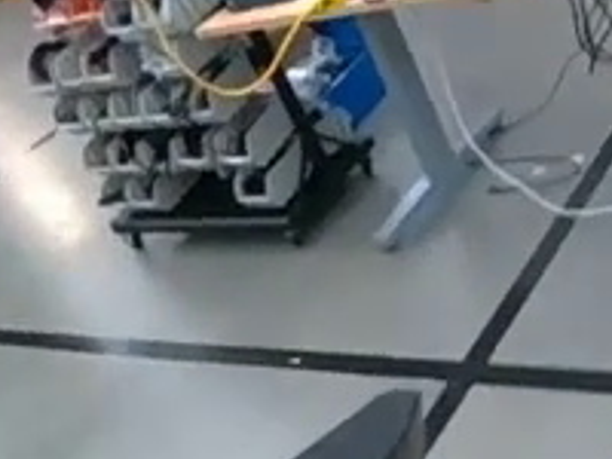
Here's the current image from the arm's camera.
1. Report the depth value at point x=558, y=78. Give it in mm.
Roughly 3593 millimeters
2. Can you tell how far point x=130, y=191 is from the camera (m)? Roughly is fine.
Roughly 3.82 meters
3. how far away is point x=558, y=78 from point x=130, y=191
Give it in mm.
Roughly 1627 millimeters
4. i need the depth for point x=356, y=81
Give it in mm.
Roughly 3984 millimeters
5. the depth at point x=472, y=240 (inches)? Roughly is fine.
Roughly 118 inches
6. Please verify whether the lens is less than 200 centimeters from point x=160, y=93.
No
